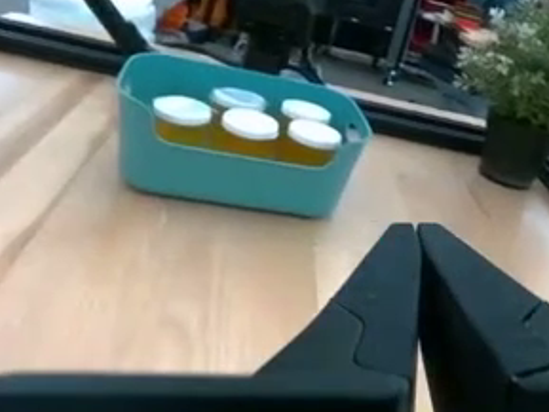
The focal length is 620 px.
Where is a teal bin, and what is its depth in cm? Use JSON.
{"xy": [240, 158], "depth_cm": 46.7}
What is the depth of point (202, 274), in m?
0.402
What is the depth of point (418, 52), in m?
4.187
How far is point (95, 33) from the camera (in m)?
0.783
